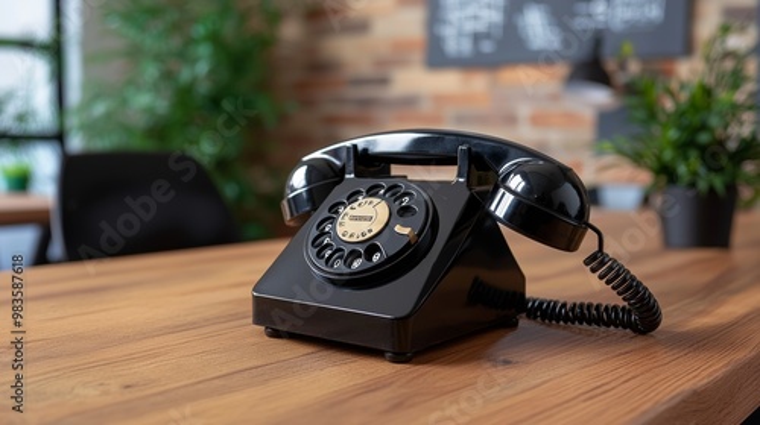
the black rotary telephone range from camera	81.3 cm
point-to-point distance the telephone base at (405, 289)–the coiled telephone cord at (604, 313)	17.7 cm
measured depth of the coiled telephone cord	88.5 cm
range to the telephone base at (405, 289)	78.9 cm
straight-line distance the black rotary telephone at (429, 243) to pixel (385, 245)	2.9 cm
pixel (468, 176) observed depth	86.2 cm
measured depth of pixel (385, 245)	81.2 cm
